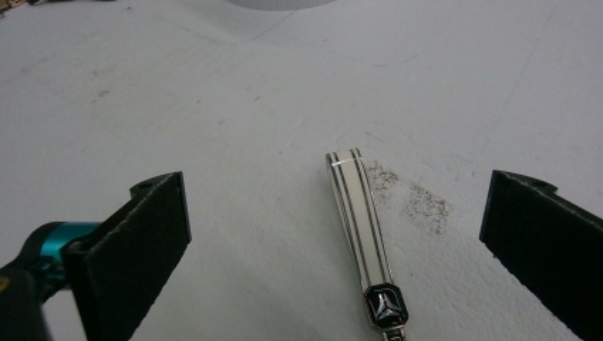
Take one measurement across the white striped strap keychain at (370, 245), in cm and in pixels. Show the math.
Actual size: about 1.4 cm
Edge pixels: (352, 251), (382, 242)
Size in pixels = sqrt((382 - 352)^2 + (251 - 242)^2) = 31 px
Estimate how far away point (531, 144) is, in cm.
18.1
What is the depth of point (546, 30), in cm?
24.7
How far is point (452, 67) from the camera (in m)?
0.228
